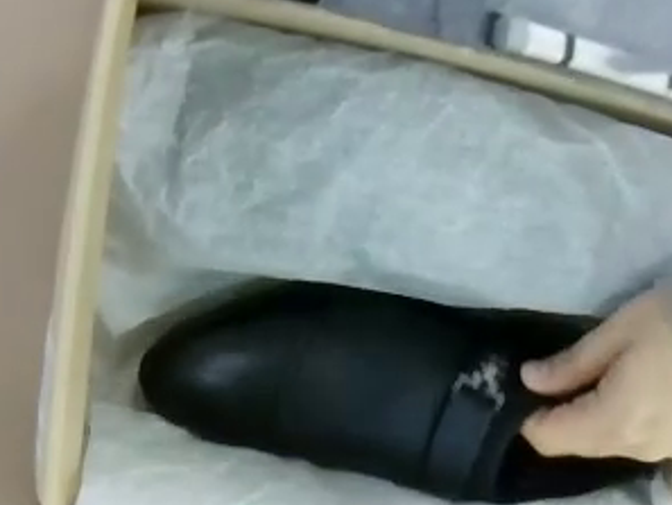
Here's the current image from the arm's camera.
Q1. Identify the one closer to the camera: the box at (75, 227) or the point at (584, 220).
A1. The box at (75, 227)

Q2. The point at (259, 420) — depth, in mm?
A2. 345 mm

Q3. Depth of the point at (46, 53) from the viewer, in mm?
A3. 373 mm

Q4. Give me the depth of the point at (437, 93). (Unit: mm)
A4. 349 mm

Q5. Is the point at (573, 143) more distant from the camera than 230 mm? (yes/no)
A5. Yes

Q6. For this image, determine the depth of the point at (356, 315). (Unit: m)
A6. 0.354 m

